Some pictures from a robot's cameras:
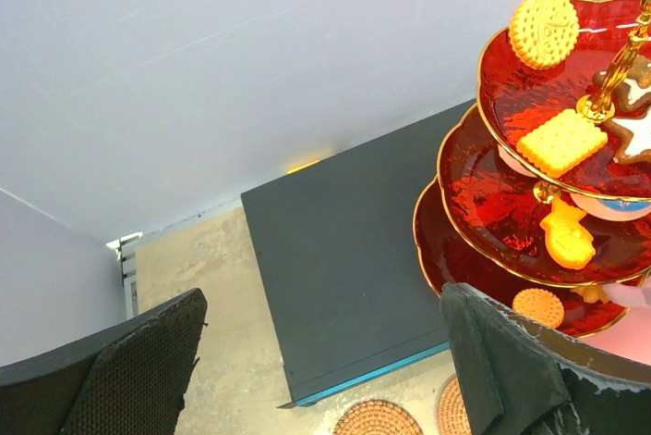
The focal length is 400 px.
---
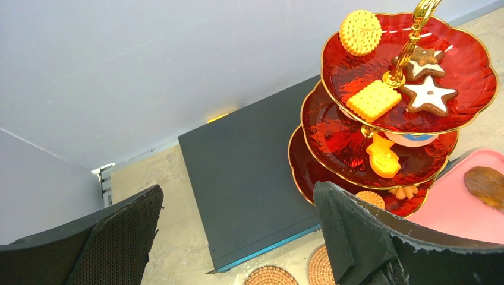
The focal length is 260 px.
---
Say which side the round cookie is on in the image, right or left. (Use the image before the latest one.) right
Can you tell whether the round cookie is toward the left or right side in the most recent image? right
